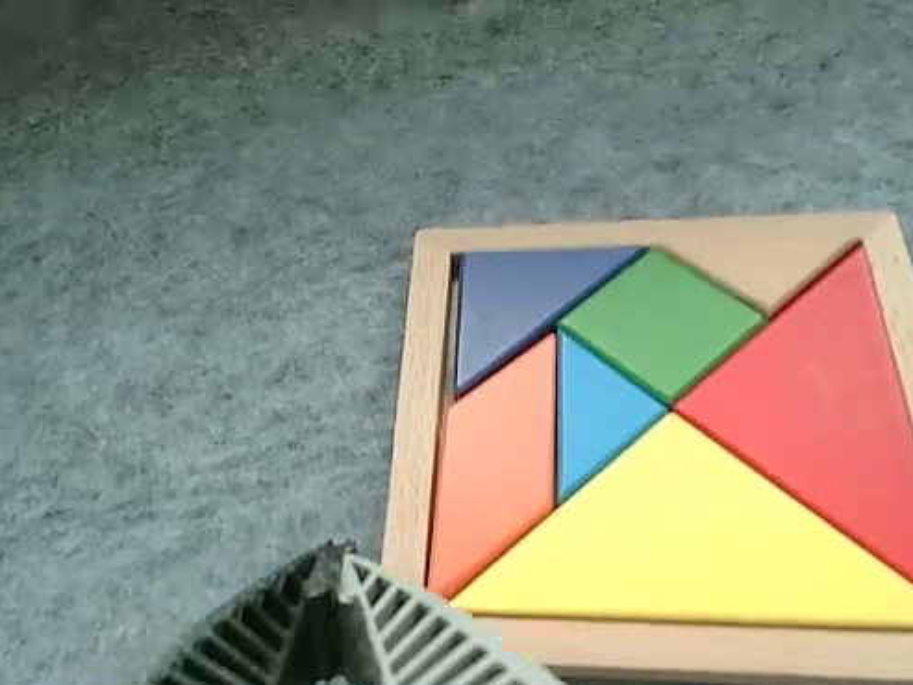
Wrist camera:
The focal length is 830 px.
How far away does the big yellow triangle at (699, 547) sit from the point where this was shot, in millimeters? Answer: Around 169 millimeters
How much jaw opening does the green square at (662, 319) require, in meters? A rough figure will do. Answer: Around 0.03 meters
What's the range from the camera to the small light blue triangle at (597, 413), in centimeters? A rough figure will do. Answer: Around 19 centimeters
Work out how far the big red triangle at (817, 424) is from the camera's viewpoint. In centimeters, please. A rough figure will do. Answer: Around 18 centimeters
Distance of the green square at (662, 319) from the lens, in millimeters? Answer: Around 200 millimeters
